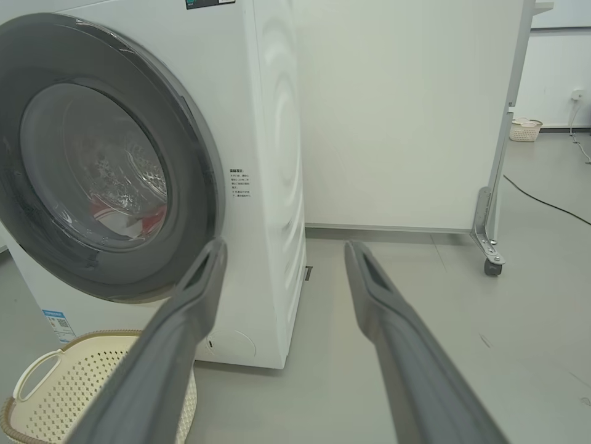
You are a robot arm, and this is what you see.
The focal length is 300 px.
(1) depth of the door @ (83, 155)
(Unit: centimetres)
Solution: Approximately 57.2 cm.
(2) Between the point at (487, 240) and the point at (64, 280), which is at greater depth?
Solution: The more distant is the point at (487, 240).
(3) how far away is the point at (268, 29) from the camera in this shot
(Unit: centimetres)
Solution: Estimated at 46.0 cm.
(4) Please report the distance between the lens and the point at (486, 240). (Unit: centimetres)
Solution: Somewhere near 107.3 cm.
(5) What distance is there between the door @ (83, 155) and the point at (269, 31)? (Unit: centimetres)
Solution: It comes to 41.6 cm.
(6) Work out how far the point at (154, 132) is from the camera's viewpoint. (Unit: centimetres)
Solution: That's 45.3 cm.
